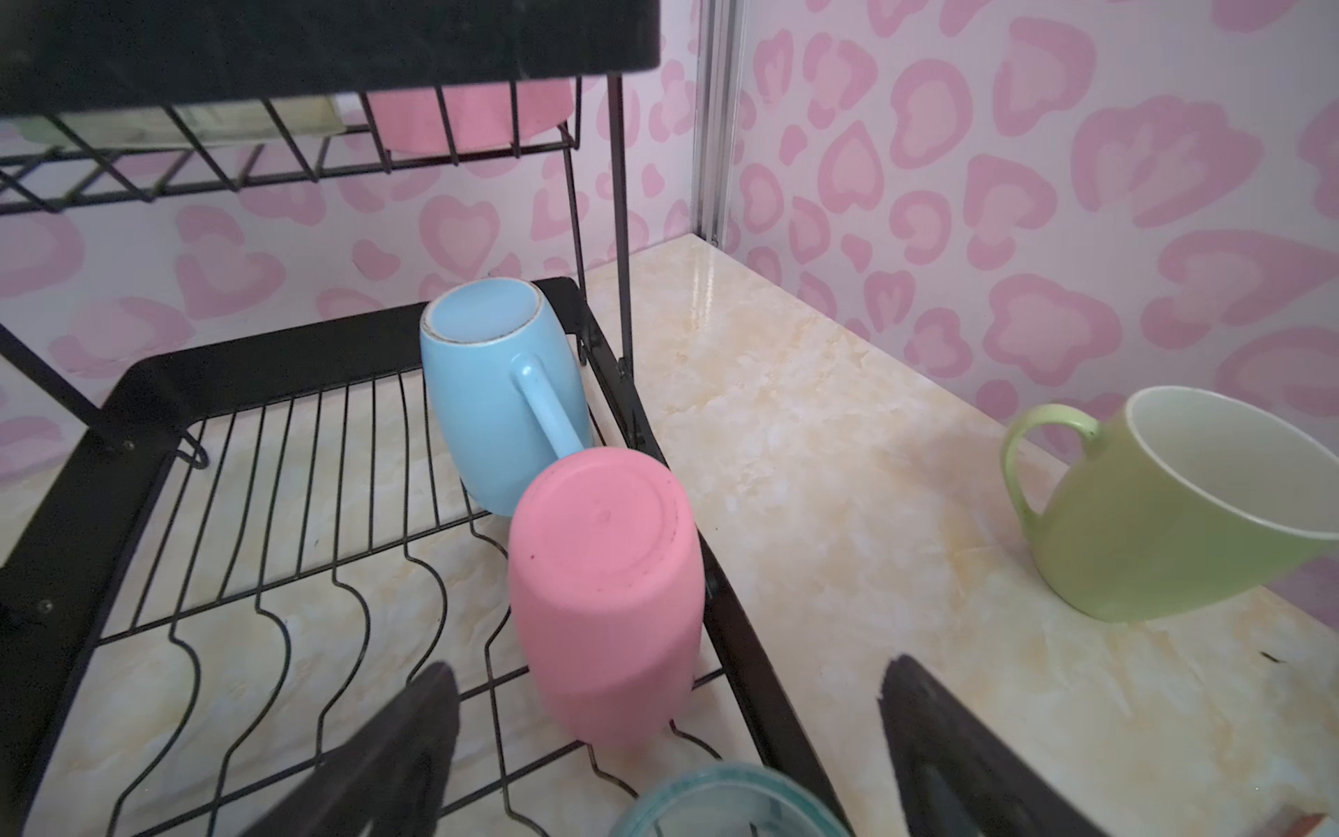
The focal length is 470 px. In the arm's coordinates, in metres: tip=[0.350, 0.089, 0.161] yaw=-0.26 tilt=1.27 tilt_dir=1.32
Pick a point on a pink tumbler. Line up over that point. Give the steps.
Pink tumbler: pixel (607, 585)
Where the gripper would land: (675, 819)
Gap right in the picture ≈ -0.018 m
Gap up in the picture ≈ 0.032 m
Picture right, in the arm's axes = (cos(yaw), sin(yaw)) = (cos(-0.26), sin(-0.26)) = (0.966, -0.257)
Picture up, in the arm's axes = (-sin(yaw), cos(yaw)) = (0.257, 0.966)
Move = gap right × picture right + gap up × picture up = -0.018 × (0.966, -0.257) + 0.032 × (0.257, 0.966) = (-0.009, 0.036) m
Target = tip + move = (0.350, 0.089) + (-0.009, 0.036) = (0.341, 0.125) m
Distance to move = √((-0.009)² + 0.036²) = 0.037 m
Lined up to begin with (within 0.02 m)? 0.037 ≥ 0.02, so no
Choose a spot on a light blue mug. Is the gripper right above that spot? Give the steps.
Light blue mug: pixel (499, 364)
Where the gripper would land: (675, 819)
Gap right in the picture ≈ -0.076 m
Gap up in the picture ≈ 0.134 m
Picture right, in the arm's axes = (cos(yaw), sin(yaw)) = (cos(-0.26), sin(-0.26)) = (0.966, -0.257)
Picture up, in the arm's axes = (-sin(yaw), cos(yaw)) = (0.257, 0.966)
Move = gap right × picture right + gap up × picture up = -0.076 × (0.966, -0.257) + 0.134 × (0.257, 0.966) = (-0.039, 0.149) m
Target = tip + move = (0.350, 0.089) + (-0.039, 0.149) = (0.311, 0.238) m
Distance to move = √((-0.039)² + 0.149²) = 0.154 m
Lined up (within 0.02 m)? 0.154 ≥ 0.02, so no
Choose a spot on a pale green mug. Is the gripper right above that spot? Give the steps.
Pale green mug: pixel (1192, 507)
Where the gripper would land: (675, 819)
Gap right in the picture ≈ 0.218 m
Gap up in the picture ≈ 0.085 m
Picture right, in the arm's axes = (cos(yaw), sin(yaw)) = (cos(-0.26), sin(-0.26)) = (0.966, -0.257)
Picture up, in the arm's axes = (-sin(yaw), cos(yaw)) = (0.257, 0.966)
Move = gap right × picture right + gap up × picture up = 0.218 × (0.966, -0.257) + 0.085 × (0.257, 0.966) = (0.232, 0.026) m
Target = tip + move = (0.350, 0.089) + (0.232, 0.026) = (0.582, 0.115) m
Distance to move = √(0.232² + 0.026²) = 0.233 m
Lined up (within 0.02 m)? 0.233 ≥ 0.02, so no
